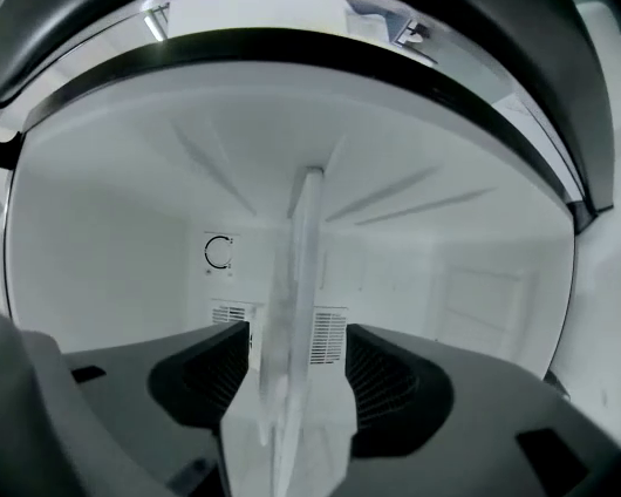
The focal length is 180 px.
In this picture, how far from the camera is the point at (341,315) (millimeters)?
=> About 255 millimeters from the camera.
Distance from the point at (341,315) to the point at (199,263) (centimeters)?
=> The distance is about 21.5 centimeters.
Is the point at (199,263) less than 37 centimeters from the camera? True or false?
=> True.
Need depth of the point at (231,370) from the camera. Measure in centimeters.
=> It's about 7.4 centimeters away.
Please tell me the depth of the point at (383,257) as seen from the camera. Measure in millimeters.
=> Roughly 261 millimeters from the viewpoint.
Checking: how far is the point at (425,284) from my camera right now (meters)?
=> Its depth is about 0.273 meters.
